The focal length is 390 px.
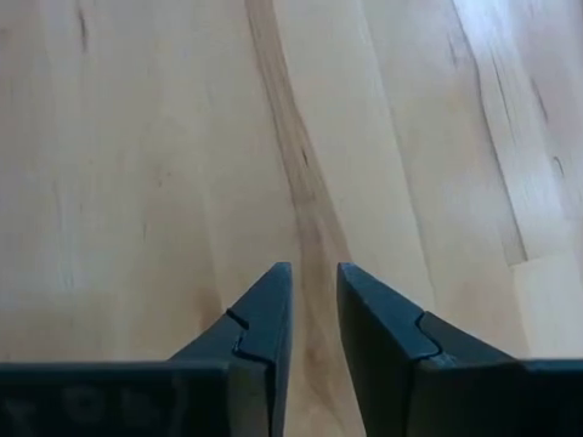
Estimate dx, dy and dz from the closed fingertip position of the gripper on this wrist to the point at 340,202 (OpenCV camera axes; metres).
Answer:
(0.011, -0.025, 0.055)

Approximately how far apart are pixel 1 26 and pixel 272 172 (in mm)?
108

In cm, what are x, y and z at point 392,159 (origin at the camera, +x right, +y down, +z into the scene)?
(4.5, -2.6, 17.6)

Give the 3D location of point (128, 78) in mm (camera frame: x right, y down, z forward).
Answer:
(-61, -52, 145)

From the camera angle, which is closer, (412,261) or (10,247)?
(10,247)

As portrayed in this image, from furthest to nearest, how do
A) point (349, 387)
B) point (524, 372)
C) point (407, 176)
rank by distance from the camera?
point (407, 176) → point (349, 387) → point (524, 372)

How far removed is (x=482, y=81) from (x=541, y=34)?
55 millimetres

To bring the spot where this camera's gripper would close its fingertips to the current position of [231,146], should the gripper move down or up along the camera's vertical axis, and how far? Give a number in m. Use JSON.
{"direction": "up", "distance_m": 0.046}

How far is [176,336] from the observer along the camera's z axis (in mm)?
137

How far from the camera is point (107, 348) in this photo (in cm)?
13.0

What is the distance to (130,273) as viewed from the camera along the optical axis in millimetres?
136

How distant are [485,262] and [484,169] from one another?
4.5 cm

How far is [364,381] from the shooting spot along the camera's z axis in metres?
0.082

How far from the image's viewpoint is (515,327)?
0.183m

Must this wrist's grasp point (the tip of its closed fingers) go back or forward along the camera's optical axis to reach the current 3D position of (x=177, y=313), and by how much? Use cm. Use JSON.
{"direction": "forward", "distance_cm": 2.9}

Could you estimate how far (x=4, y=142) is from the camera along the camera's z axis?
130 millimetres

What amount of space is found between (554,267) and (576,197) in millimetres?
42

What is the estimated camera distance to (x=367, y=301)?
7.9 centimetres

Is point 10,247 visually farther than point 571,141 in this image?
No

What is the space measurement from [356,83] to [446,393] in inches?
5.96

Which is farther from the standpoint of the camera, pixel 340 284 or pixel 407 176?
pixel 407 176

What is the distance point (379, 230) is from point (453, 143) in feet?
0.194

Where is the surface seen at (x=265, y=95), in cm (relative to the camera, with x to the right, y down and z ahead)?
(-1.1, -5.0, 16.1)

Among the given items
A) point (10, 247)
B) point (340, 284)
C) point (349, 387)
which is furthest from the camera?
point (349, 387)

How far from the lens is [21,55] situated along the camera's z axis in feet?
0.443

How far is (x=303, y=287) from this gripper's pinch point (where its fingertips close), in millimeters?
46

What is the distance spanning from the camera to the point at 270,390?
6.5 centimetres
